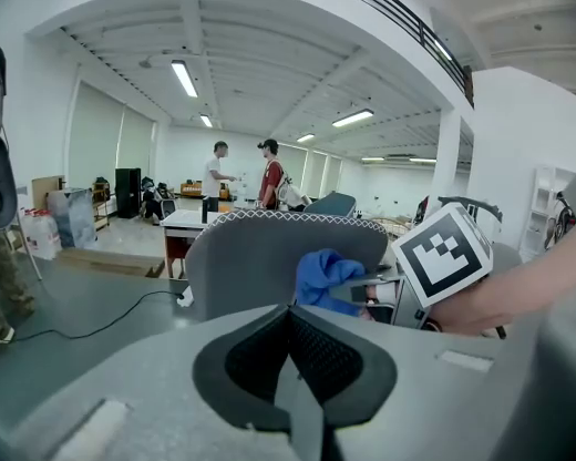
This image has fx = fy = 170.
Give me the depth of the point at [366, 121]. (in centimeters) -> Approx. 334 centimeters.
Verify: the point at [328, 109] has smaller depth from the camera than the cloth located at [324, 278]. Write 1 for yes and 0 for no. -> 0
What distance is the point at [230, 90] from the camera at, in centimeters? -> Approx. 277 centimeters.
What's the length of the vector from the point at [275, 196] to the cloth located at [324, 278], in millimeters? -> Approx. 1996 millimeters.
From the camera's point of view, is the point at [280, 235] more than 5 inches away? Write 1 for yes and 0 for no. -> 1
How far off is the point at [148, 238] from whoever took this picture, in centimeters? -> Approx. 228 centimeters.
